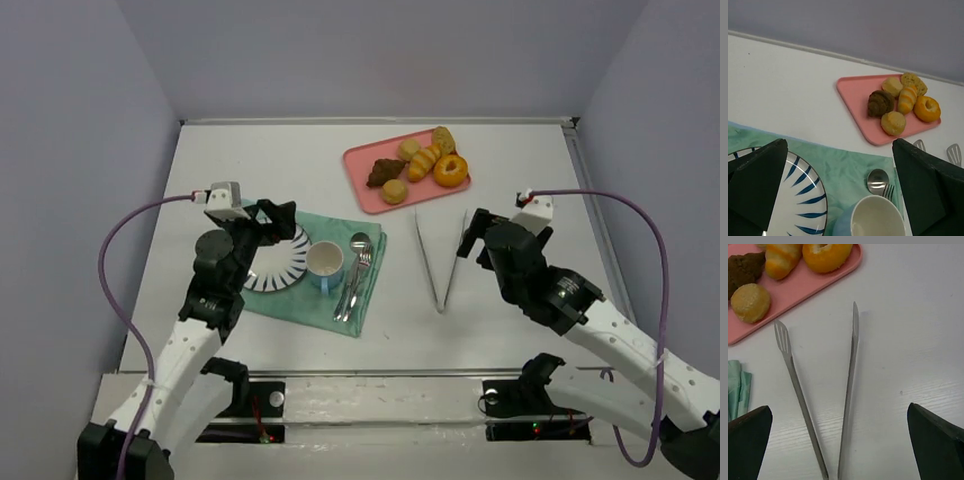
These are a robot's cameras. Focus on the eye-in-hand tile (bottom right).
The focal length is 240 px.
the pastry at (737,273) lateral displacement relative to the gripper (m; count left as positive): 0.18
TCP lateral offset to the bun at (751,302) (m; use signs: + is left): 0.15
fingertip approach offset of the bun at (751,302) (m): 0.27
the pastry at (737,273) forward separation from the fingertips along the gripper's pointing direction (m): 0.31
